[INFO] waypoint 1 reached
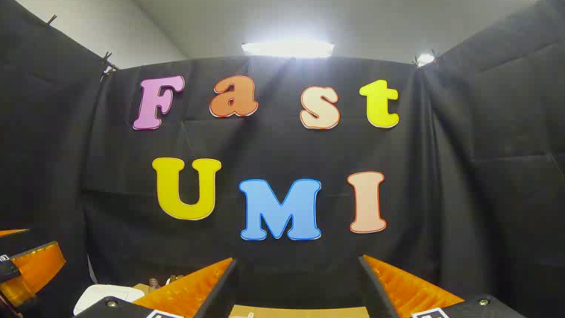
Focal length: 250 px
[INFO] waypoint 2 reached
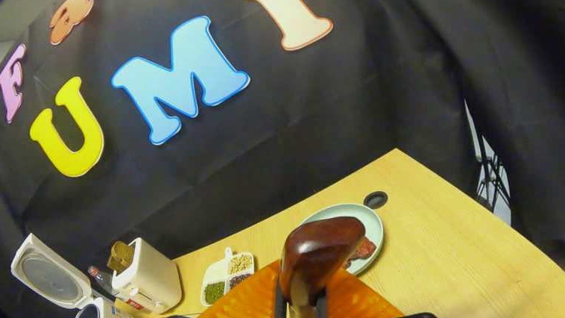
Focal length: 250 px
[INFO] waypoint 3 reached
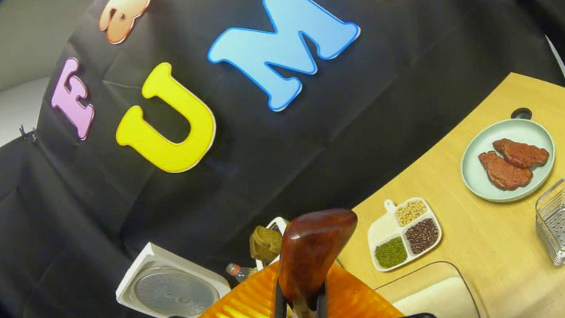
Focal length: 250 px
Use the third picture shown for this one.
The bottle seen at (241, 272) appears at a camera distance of 47.0 centimetres.
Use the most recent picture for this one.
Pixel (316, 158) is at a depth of 69.3 centimetres.
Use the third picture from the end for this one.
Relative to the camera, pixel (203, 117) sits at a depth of 109.1 centimetres.
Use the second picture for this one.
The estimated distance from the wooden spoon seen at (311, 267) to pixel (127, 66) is 77.3 centimetres.
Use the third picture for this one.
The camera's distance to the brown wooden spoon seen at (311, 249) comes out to 8.4 centimetres.
